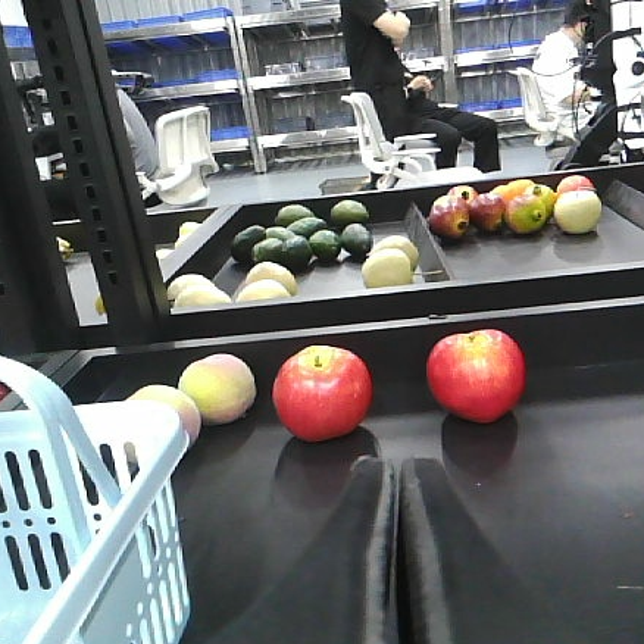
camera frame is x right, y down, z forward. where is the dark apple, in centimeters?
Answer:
8.0, 3.4, 68.8
